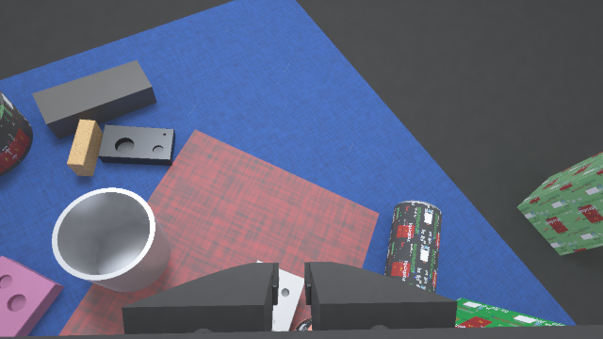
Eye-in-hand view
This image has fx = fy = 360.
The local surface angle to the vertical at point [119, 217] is 0°.
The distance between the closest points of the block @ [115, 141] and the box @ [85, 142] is 0.6 centimetres.
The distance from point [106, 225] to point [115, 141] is 11.9 centimetres.
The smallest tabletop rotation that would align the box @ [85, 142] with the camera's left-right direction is 90°.
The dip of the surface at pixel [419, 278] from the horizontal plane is 4°.
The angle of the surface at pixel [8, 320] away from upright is 90°.
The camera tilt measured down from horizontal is 63°.
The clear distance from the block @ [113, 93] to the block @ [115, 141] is 1.8 centimetres.
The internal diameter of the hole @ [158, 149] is 1.4 centimetres.
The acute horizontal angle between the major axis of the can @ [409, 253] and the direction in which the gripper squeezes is 74°.
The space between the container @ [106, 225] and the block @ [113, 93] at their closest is 15.1 centimetres.
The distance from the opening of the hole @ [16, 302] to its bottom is 0.9 centimetres.
